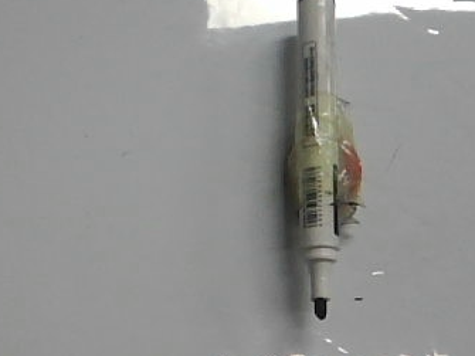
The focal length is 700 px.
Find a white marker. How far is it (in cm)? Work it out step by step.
Position in the image: (318, 158)
Endpoints: (287, 155), (354, 144)
Span in pixels = √((354 − 287)² + (155 − 144)²) = 68 px
Actual span ≈ 2.7 cm
Distance = focal length × actual span ÷ span in pixels = 700 × 2.7 ÷ 68 = 27.8 cm
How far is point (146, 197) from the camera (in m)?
0.290
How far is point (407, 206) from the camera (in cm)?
28.8
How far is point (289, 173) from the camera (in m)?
0.283
